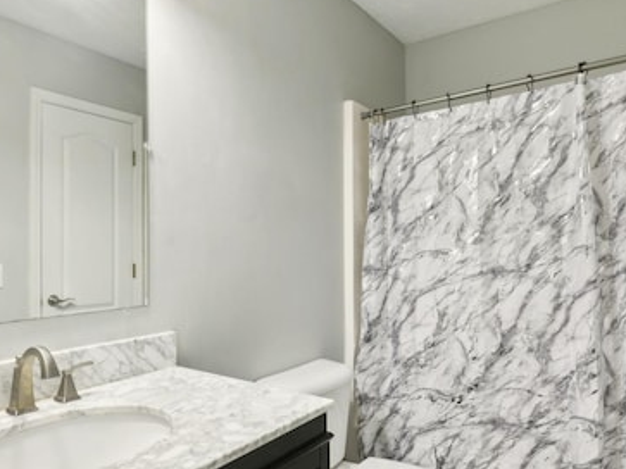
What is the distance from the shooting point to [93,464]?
1.01m

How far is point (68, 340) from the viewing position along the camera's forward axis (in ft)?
3.91

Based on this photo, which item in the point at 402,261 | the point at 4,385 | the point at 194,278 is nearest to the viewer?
the point at 4,385

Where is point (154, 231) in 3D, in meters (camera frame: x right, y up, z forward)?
(-0.47, 0.01, 1.42)

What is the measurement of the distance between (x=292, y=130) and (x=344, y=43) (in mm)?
614

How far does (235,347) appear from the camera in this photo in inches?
66.1

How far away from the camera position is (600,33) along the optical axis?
2446 millimetres

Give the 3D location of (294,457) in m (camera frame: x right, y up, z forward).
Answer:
(-0.04, -0.47, 1.03)

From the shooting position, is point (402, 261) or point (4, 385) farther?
point (402, 261)

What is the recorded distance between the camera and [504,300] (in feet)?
6.46

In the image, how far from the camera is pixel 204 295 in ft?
5.17

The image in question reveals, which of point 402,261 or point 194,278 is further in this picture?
point 402,261

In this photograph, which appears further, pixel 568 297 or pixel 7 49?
pixel 568 297

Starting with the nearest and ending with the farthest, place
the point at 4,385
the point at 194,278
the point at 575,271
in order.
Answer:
the point at 4,385 < the point at 194,278 < the point at 575,271

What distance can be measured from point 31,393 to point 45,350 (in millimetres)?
124

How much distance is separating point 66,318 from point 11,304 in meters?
0.14

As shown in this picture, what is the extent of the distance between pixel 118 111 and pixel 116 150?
4.3 inches

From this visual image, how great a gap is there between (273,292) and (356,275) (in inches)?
22.6

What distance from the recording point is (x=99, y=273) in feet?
4.16

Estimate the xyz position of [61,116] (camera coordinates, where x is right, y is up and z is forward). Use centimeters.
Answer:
(-63, 29, 121)

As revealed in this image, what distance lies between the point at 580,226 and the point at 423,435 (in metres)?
1.03

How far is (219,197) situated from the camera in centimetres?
165

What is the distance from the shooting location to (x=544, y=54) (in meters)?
2.56
